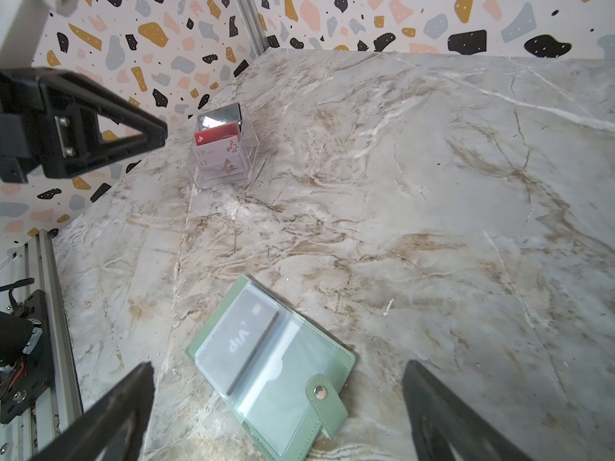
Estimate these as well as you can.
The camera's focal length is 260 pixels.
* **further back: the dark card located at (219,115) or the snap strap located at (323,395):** the dark card
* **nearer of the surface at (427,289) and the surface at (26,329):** the surface at (427,289)
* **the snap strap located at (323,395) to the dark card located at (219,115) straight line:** 0.418 meters
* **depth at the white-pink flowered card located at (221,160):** 0.419 meters
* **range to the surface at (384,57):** 0.498 meters
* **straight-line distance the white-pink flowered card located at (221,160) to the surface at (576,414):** 0.452 meters
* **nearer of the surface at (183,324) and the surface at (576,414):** the surface at (576,414)
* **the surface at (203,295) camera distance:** 0.320 meters
